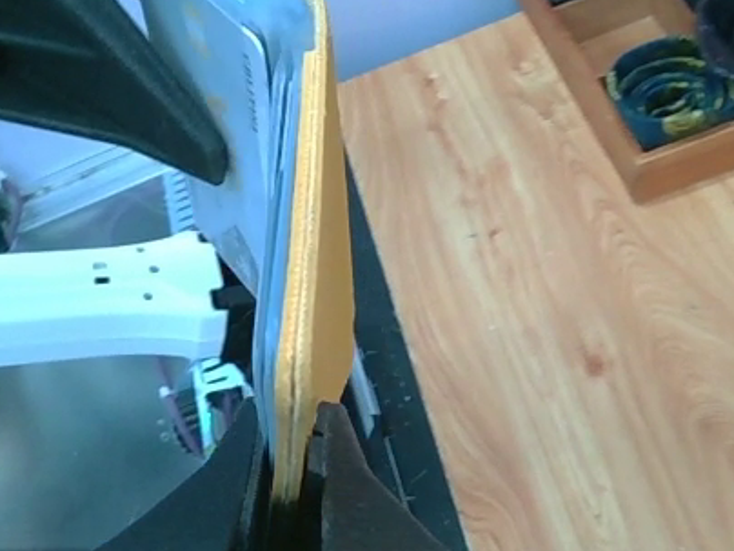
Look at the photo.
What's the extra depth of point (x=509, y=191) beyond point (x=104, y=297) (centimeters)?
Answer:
Roughly 19.6 centimeters farther from the camera.
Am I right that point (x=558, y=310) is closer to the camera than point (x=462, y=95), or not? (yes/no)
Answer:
yes
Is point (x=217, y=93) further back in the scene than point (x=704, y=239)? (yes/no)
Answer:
no
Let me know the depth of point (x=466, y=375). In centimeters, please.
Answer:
Point (x=466, y=375) sits about 54.3 centimeters away.
